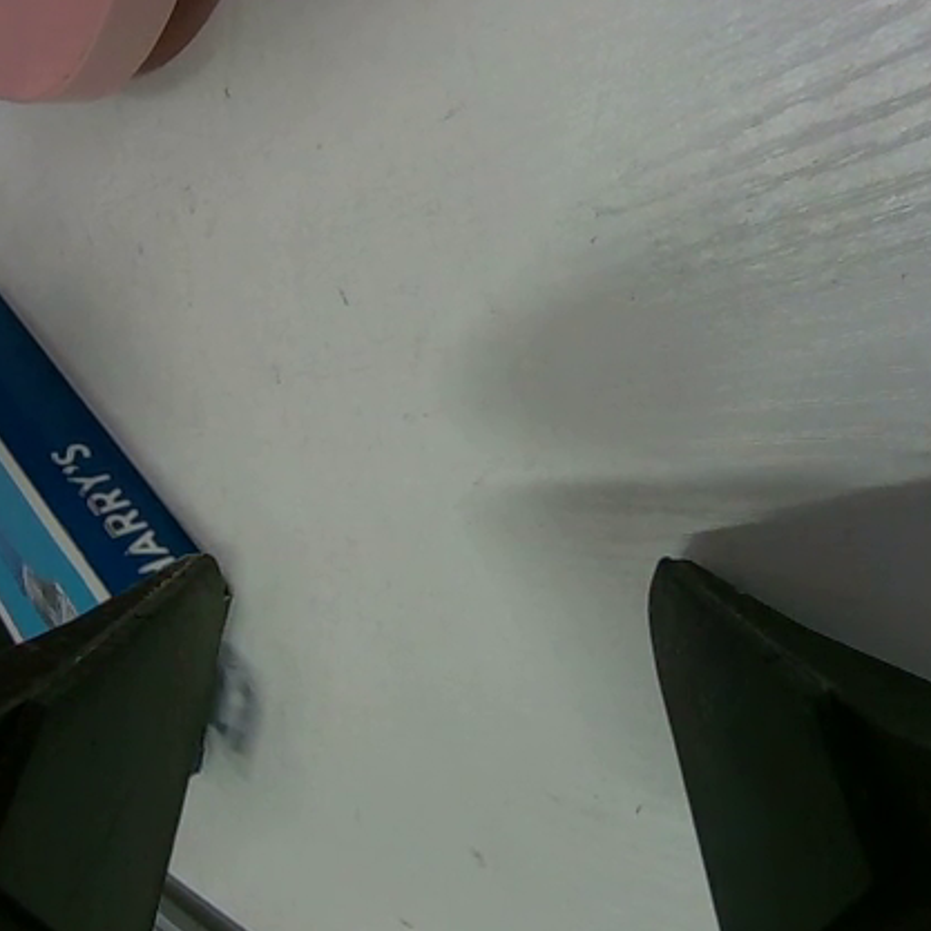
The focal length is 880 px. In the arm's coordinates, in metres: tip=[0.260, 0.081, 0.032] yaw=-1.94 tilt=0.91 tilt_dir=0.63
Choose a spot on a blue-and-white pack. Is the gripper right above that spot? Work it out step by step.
Blue-and-white pack: pixel (56, 521)
Where the gripper would land: (536, 504)
Gap right in the image ≈ -0.172 m
Gap up in the image ≈ -0.061 m
Image right, in the arm's axes = (cos(yaw), sin(yaw)) = (cos(-1.94), sin(-1.94)) = (-0.361, -0.933)
Image up, in the arm's axes = (-sin(yaw), cos(yaw)) = (0.933, -0.361)
Move = gap right · image right + gap up · image up = -0.172 · (-0.361, -0.933) + (-0.061) · (0.933, -0.361) = (0.005, 0.182) m
New position = tip + move = (0.260, 0.081) + (0.005, 0.182) = (0.265, 0.263) m
Length of the move = √(0.005² + 0.182²) = 0.182 m
Lined up (within 0.02 m)? 0.182 ≥ 0.02, so no
